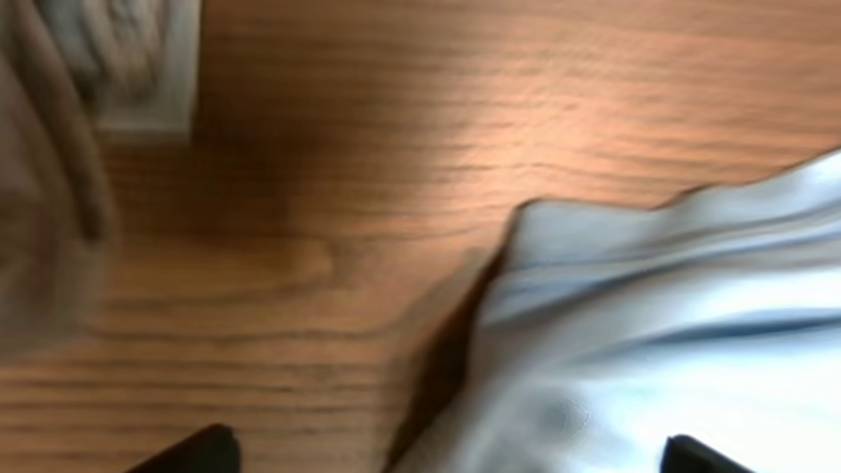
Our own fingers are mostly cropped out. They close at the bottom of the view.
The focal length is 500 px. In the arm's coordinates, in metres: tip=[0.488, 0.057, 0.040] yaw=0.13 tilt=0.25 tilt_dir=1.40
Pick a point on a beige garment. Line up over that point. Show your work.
Beige garment: at (14, 260)
Spot straight below the gripper: (436, 361)
Error right in the image ≈ -0.105 m
Error up in the image ≈ 0.029 m
Image right, in the arm's axes = (cos(yaw), sin(yaw)) = (cos(0.13), sin(0.13)) = (0.992, 0.130)
Image up, in the arm's axes = (-sin(yaw), cos(yaw)) = (-0.130, 0.992)
Move = error right · image right + error up · image up = -0.105 · (0.992, 0.130) + 0.029 · (-0.130, 0.992) = (-0.108, 0.015) m
New position = tip + move = (0.488, 0.057) + (-0.108, 0.015) = (0.380, 0.072) m
Distance to move = √((-0.108)² + 0.015²) = 0.109 m
Lined up already (within 0.02 m)? 0.109 ≥ 0.02, so no
